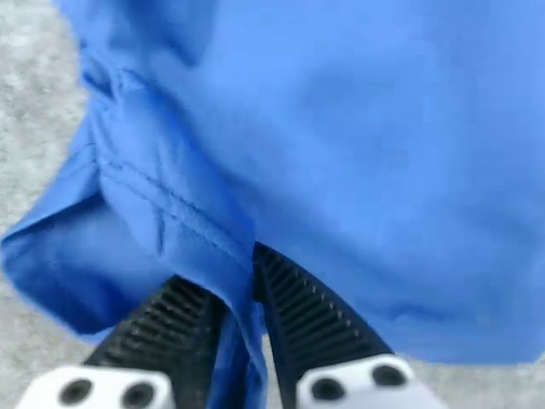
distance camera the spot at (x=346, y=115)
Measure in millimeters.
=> ~131 mm
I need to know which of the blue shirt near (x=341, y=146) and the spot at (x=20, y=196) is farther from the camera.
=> the spot at (x=20, y=196)
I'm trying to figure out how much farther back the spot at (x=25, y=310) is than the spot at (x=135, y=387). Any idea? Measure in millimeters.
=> ~137 mm
